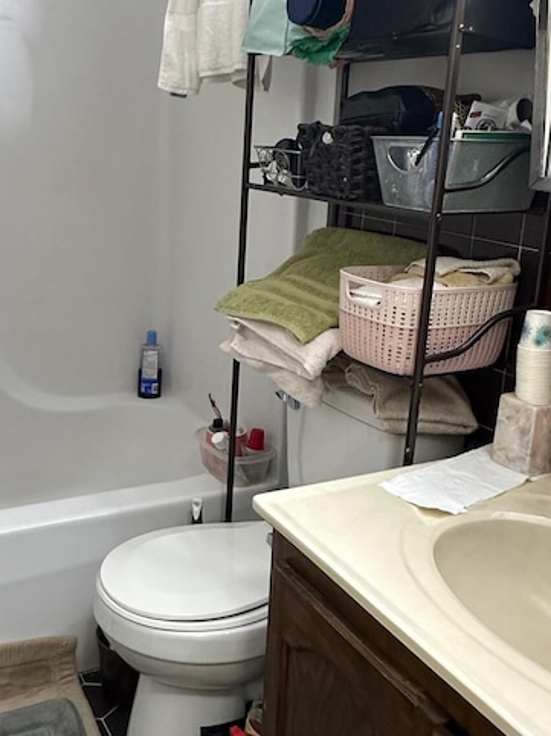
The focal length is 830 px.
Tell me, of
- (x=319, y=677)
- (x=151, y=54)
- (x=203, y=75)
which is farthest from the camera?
(x=151, y=54)

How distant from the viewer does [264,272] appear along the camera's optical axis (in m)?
2.05

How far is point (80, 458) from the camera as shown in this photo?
267cm

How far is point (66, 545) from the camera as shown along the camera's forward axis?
1.88 meters

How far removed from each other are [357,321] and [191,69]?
75 cm

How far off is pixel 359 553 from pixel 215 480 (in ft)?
3.50

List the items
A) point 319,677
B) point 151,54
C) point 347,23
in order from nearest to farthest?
point 319,677
point 347,23
point 151,54

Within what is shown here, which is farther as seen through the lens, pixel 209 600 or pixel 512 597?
pixel 209 600

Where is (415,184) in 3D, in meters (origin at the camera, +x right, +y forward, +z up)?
(0.22, 1.29, 0.29)

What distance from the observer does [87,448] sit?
2682 mm

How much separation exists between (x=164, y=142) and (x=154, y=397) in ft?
2.73

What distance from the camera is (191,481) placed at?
2.07 m

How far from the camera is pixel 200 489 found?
204cm

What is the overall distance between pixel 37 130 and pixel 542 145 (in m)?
1.67

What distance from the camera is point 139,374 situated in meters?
2.75

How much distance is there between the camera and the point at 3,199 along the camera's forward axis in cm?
243

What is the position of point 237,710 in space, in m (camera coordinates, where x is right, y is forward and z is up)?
(-0.08, 1.65, -0.67)

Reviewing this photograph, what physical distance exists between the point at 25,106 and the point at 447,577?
6.36ft

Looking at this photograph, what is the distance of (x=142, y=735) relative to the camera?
5.43ft

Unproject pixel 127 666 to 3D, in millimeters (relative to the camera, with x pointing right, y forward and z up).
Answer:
(-335, 1873, -668)

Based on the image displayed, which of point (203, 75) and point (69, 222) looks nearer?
point (203, 75)

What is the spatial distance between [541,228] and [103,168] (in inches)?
63.0

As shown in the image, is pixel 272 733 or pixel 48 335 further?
pixel 48 335
